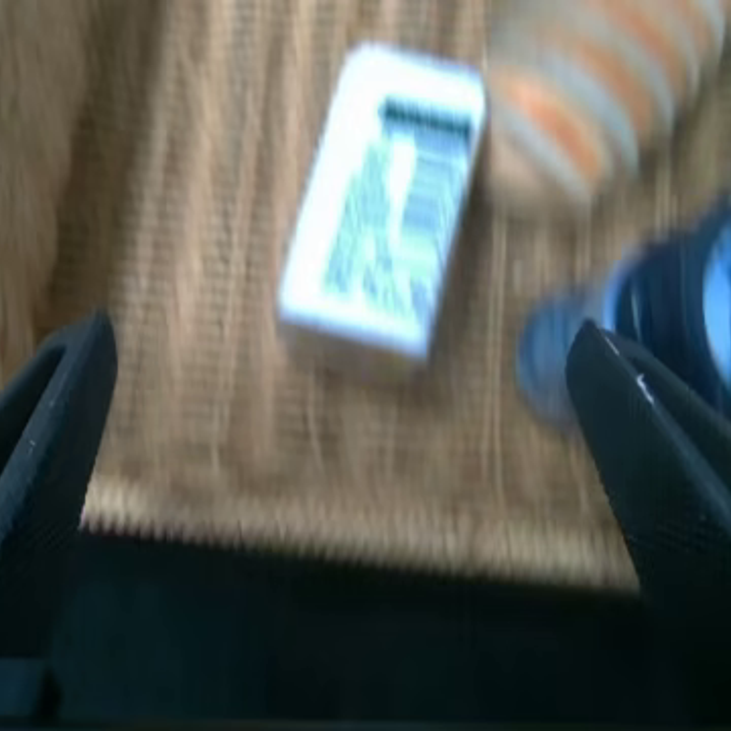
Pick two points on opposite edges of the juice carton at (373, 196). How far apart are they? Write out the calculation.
Physical size ≈ 4.1 cm
Edges: (309, 180), (459, 219)
Size in the image = √((459 − 309)² + (219 − 180)²) = 155 px
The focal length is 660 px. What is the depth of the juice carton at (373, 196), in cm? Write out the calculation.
Distance = focal length × physical size ÷ size in the image = 660 × 4.1 ÷ 155 = 17.5 cm
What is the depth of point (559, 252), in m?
0.222
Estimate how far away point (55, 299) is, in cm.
21.2
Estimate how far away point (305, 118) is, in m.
0.227
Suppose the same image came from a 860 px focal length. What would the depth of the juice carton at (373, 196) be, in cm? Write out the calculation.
Distance = focal length × physical size ÷ size in the image = 860 × 4.1 ÷ 155 = 22.7 cm
